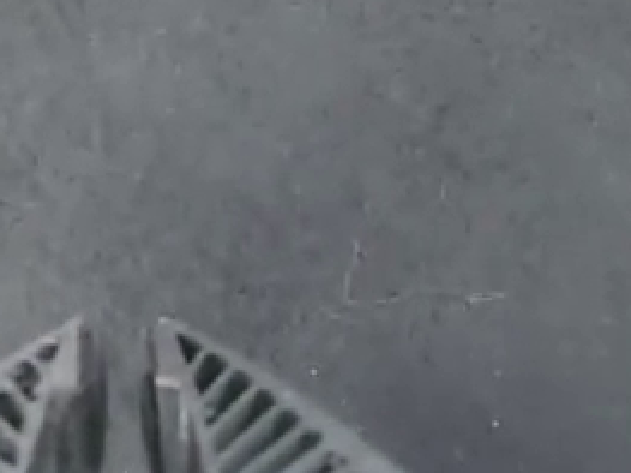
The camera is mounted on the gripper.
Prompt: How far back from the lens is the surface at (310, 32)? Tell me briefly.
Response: The surface at (310, 32) appears at a camera distance of 18.7 cm.

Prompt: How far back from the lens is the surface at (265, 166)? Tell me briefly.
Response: The surface at (265, 166) appears at a camera distance of 18.1 cm.

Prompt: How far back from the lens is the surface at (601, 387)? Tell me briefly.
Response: The surface at (601, 387) appears at a camera distance of 17.5 cm.

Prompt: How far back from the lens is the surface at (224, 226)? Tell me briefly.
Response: The surface at (224, 226) appears at a camera distance of 17.8 cm.

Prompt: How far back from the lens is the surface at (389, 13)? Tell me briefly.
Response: The surface at (389, 13) appears at a camera distance of 18.8 cm.

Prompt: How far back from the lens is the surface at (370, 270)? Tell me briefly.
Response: The surface at (370, 270) appears at a camera distance of 17.8 cm.

